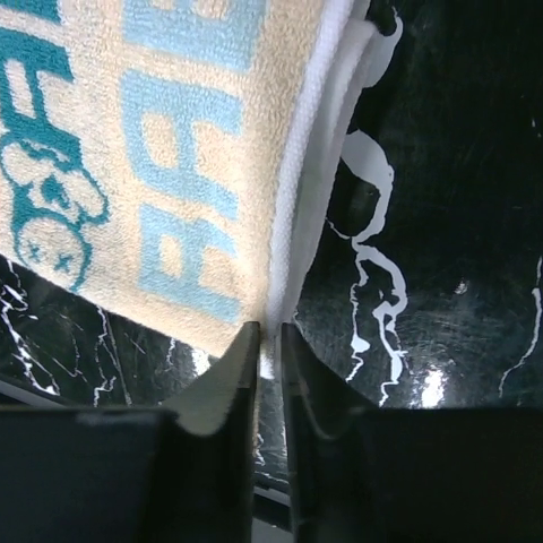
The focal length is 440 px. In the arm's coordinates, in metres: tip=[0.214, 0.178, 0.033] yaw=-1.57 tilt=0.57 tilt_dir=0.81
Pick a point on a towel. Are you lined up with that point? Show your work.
Towel: pixel (113, 141)
Spot straight below the gripper: (270, 332)
Offset right in the image: about -0.054 m
Offset up in the image: about 0.059 m
Image right, in the arm's axes = (cos(yaw), sin(yaw)) = (cos(-1.57), sin(-1.57)) = (0.001, -1.000)
Image up, in the arm's axes = (-sin(yaw), cos(yaw)) = (1.000, 0.001)
Move = offset right * image right + offset up * image up = -0.054 * (0.001, -1.000) + 0.059 * (1.000, 0.001) = (0.059, 0.054) m
Target = tip + move = (0.214, 0.178) + (0.059, 0.054) = (0.273, 0.232) m
Distance to move = sqrt(0.059^2 + 0.054^2) = 0.080 m
Lined up (within 0.02 m)? 0.080 >= 0.02, so no
